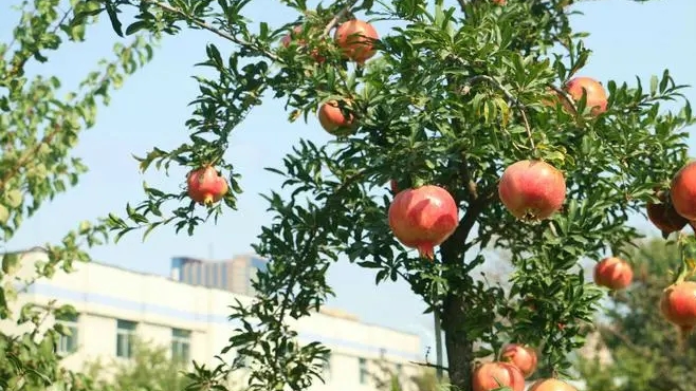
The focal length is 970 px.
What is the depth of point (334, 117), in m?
3.006
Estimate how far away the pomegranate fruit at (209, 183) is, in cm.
269.9
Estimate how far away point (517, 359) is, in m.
3.197
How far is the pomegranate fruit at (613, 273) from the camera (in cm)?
335.4
